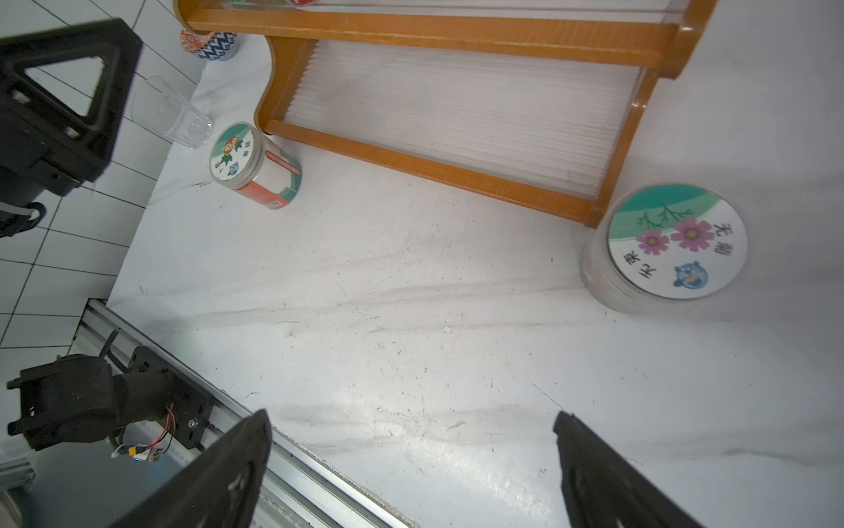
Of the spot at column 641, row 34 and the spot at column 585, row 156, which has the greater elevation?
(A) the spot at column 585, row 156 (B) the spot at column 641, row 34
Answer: (B) the spot at column 641, row 34
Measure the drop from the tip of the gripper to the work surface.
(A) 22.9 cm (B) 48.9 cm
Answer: (A) 22.9 cm
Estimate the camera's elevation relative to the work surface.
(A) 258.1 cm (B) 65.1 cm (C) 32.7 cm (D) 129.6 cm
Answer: (C) 32.7 cm
